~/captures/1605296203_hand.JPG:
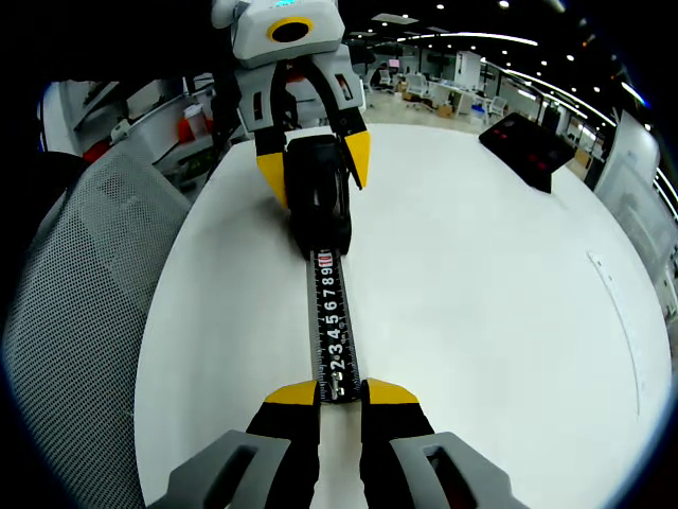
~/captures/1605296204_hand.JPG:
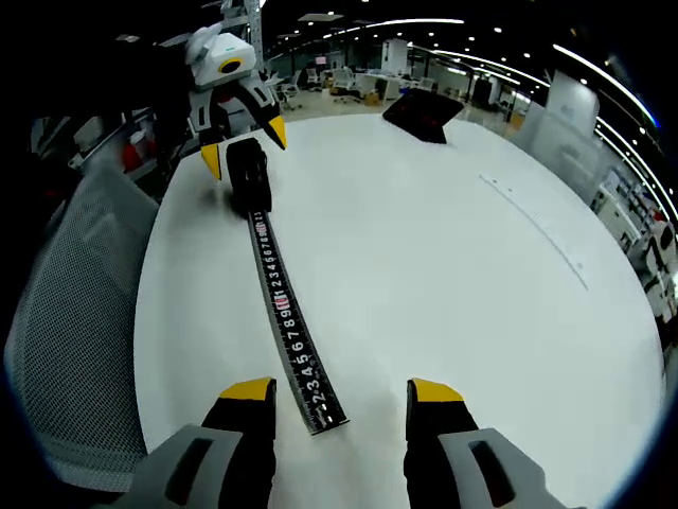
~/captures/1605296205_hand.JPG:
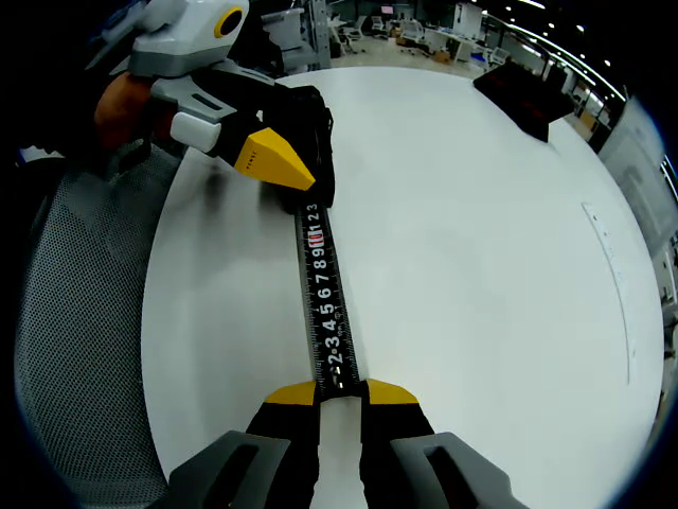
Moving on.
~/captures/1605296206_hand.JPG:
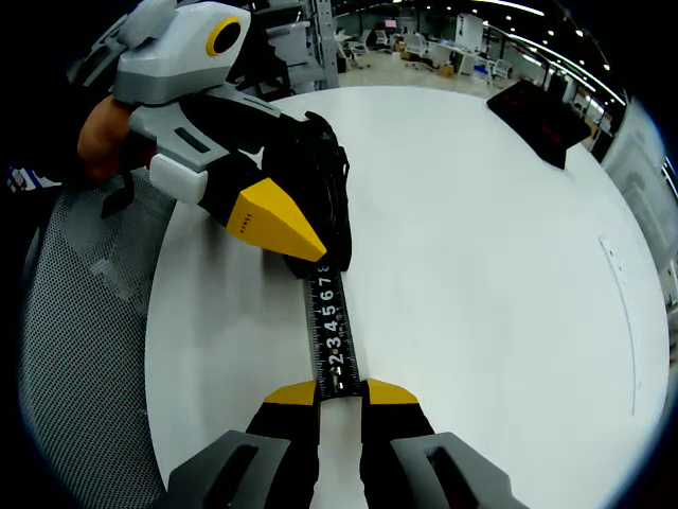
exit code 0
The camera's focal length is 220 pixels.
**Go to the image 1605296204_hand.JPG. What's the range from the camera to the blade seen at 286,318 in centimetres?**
That's 17.6 cm.

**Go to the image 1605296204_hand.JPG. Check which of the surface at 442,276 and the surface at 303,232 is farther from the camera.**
The surface at 303,232 is deeper.

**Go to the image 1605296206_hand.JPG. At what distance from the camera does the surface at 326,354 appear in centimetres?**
11.4 cm or so.

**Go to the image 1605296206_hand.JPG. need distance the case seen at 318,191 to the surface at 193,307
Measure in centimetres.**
Just about 13.6 cm.

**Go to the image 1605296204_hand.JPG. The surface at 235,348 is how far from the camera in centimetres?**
15.9 cm or so.

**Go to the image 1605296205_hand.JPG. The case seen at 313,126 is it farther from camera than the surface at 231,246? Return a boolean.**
False

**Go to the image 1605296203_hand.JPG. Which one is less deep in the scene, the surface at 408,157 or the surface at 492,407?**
The surface at 492,407, it seems.

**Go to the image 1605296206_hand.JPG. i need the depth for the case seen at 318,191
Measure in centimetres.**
13.1 cm from the camera.

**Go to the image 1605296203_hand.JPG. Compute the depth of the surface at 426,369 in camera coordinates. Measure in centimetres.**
Depth: 12.5 cm.

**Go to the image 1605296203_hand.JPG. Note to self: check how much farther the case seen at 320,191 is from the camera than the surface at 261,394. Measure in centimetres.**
Around 3.8 cm, I think.

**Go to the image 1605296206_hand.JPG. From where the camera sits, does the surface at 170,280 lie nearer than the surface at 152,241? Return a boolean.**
True

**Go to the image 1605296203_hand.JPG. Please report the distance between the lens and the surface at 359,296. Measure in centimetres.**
Maybe 16.3 cm.

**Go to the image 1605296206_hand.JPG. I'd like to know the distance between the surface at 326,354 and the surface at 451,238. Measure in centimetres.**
13.1 cm

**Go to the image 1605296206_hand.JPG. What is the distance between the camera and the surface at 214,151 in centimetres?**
It's 9.1 cm away.

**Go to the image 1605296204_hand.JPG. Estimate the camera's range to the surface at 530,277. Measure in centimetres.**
The camera is 19.6 cm from the surface at 530,277.

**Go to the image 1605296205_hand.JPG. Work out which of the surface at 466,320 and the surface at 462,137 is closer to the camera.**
The surface at 466,320 is closest.

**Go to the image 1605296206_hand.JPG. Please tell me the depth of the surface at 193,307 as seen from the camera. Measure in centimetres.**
I'd estimate 15.3 cm.

